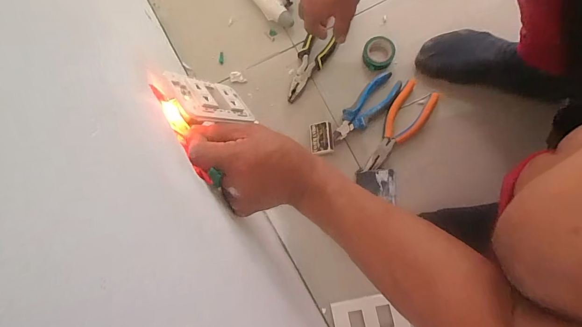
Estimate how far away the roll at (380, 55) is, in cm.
59.4
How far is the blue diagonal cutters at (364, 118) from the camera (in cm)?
57.5
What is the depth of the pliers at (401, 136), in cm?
56.8
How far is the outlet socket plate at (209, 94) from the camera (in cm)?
36.6
